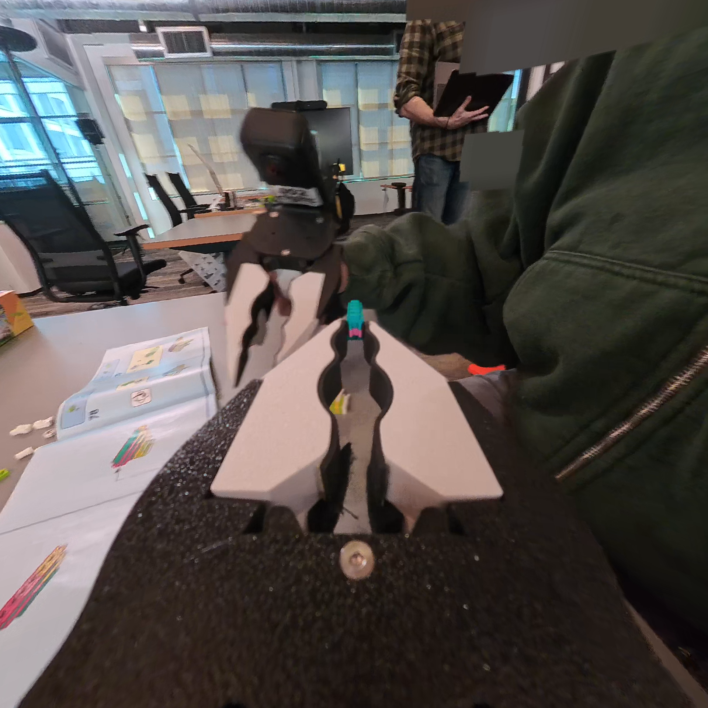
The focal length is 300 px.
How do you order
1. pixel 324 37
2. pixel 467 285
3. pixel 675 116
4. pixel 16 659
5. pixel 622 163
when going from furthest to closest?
pixel 324 37 > pixel 467 285 > pixel 622 163 > pixel 675 116 > pixel 16 659

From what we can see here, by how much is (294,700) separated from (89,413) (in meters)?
0.323

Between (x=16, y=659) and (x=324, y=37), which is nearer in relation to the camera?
(x=16, y=659)

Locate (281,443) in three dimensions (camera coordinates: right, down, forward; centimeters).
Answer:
(-1.8, 2.2, 7.5)

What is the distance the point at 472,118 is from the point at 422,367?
2.157 meters

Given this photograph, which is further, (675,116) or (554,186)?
(554,186)

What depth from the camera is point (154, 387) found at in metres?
0.290

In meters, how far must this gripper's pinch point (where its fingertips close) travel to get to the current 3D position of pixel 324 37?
6.813

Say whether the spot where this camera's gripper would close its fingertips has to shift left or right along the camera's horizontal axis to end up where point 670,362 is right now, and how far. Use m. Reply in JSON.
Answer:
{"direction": "right", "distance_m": 0.165}

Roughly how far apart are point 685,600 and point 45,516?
387 mm

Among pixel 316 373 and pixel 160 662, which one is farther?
pixel 316 373

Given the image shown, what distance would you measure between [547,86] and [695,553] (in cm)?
34.7

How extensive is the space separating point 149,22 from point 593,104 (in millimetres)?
6989

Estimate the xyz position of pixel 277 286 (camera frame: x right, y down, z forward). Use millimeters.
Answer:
(-70, -62, 272)

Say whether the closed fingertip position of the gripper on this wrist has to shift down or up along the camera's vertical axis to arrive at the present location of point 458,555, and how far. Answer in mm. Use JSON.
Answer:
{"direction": "down", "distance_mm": 49}

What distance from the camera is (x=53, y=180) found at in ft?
4.510

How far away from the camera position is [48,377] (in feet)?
1.154

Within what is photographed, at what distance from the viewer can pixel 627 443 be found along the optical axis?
18.1 cm

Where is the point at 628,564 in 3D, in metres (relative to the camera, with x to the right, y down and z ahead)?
(0.179, 0.137, 0.193)

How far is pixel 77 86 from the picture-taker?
4.636 m

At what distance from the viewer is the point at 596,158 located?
19.9cm

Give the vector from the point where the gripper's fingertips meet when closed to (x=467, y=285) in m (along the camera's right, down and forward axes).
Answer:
(0.129, -0.063, 0.185)

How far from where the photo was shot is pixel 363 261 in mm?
309

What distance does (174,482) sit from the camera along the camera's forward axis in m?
0.065

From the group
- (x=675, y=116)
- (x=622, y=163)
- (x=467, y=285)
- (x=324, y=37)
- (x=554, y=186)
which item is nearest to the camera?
(x=675, y=116)

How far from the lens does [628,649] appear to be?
0.044 metres

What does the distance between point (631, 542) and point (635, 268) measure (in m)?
0.170
